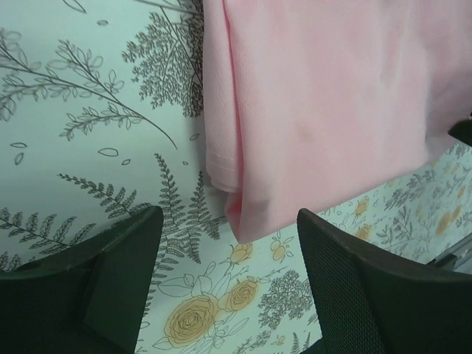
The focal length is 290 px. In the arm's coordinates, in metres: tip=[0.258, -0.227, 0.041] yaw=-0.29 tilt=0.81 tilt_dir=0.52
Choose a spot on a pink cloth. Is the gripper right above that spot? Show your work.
Pink cloth: at (333, 96)
Going straight down, the gripper lands at: (202, 198)
Gap right in the picture ≈ 0.082 m
Gap up in the picture ≈ 0.057 m
Picture right, in the arm's axes = (cos(yaw), sin(yaw)) = (cos(-0.29), sin(-0.29)) = (0.958, -0.286)
Picture up, in the arm's axes = (-sin(yaw), cos(yaw)) = (0.286, 0.958)
Move = gap right × picture right + gap up × picture up = 0.082 × (0.958, -0.286) + 0.057 × (0.286, 0.958) = (0.095, 0.031) m
New position = tip + move = (0.258, -0.227) + (0.095, 0.031) = (0.353, -0.196) m
Length of the move = √(0.095² + 0.031²) = 0.100 m
Lined up (within 0.02 m)? 0.100 ≥ 0.02, so no
